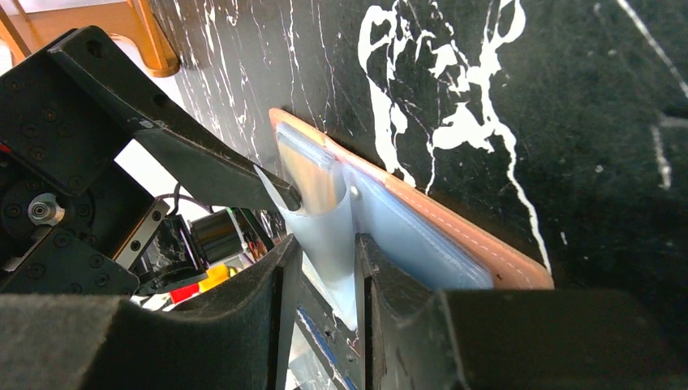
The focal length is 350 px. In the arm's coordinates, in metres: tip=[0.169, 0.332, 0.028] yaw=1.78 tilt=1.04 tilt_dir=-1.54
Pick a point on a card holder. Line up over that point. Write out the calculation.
Card holder: pixel (486, 252)
Spot straight below the gripper: (326, 240)
Gap right in the image ~ 0.059 m
Gap up in the image ~ 0.043 m, after correcting for the viewing angle (in raw pixels, the point is below the landing spot)
Image right, in the arm's axes = (cos(yaw), sin(yaw)) = (cos(1.78), sin(1.78)) = (-0.208, 0.978)
Image up, in the arm's axes = (-sin(yaw), cos(yaw)) = (-0.978, -0.208)
Move = gap right * image right + gap up * image up = 0.059 * (-0.208, 0.978) + 0.043 * (-0.978, -0.208) = (-0.054, 0.049) m
Target = tip + move = (0.169, 0.332) + (-0.054, 0.049) = (0.115, 0.381) m
Distance to move = sqrt((-0.054)**2 + 0.049**2) = 0.073 m
Lined up to begin with (within 0.02 m)? 0.073 >= 0.02, so no
